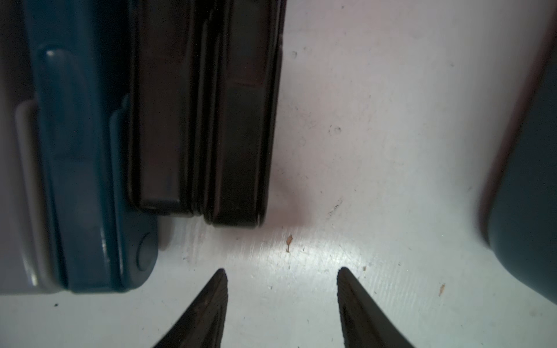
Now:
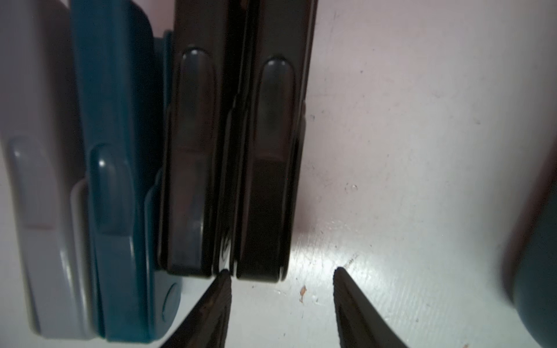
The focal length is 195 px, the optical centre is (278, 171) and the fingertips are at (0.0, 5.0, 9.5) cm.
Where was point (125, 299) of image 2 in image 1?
[91, 242]
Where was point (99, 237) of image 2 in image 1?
[54, 163]
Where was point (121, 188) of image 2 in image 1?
[79, 103]
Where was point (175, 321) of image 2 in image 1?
[154, 275]
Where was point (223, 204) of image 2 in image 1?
[201, 133]
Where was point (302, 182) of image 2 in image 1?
[284, 121]
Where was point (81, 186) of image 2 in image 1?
[29, 107]
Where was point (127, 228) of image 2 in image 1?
[89, 152]
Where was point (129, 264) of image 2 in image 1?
[94, 198]
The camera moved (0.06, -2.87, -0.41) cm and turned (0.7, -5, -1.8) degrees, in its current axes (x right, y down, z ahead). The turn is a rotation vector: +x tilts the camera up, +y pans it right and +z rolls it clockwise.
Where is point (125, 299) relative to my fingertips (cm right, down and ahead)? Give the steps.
Same point in image 1: (91, 242)
Lens distortion: small
Corrected for the turn = (91, 242) rotated by (-0.7, 5, 1.8) degrees = (119, 234)
Parallax in y = 234 − 299 = -65 px
Pixels from centre = 234 − 171 = 63 px
Depth = (focal length × move down − pixels from centre × move ahead) ÷ parallax = (195 × (-2.87) − 63 × (-0.41)) ÷ (-65) = (-559.65 − (-25.83)) ÷ (-65) = -533.82 ÷ (-65) = 8.2 cm
Right of the camera ≈ -6.5 cm
Down from the camera ≈ 5.1 cm
Offset = (right, down, depth) − fingertips = (-6.5, 5.1, 8.2) − (0.0, 5.0, 9.5) = (-6.5, 0.1, -1.3) cm
Would the fingertips close on that exact spot? no
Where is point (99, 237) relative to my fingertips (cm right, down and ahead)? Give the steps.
Same point in image 1: (54, 163)
Lens distortion: small
Corrected for the turn = (54, 163) rotated by (-0.7, 5, 1.8) degrees = (90, 160)
Parallax in y = 160 − 237 = -77 px
Pixels from centre = 160 − 171 = -11 px
Depth = (focal length × move down − pixels from centre × move ahead) ÷ parallax = (195 × (-2.87) − (-11) × (-0.41)) ÷ (-77) = (-559.65 − 4.51) ÷ (-77) = -564.16 ÷ (-77) = 7.3 cm
Right of the camera ≈ -6.8 cm
Down from the camera ≈ 2.3 cm
Offset = (right, down, depth) − fingertips = (-6.8, 2.3, 7.3) − (0.0, 5.0, 9.5) = (-6.8, -2.7, -2.2) cm
Would the fingertips close on that exact spot? no
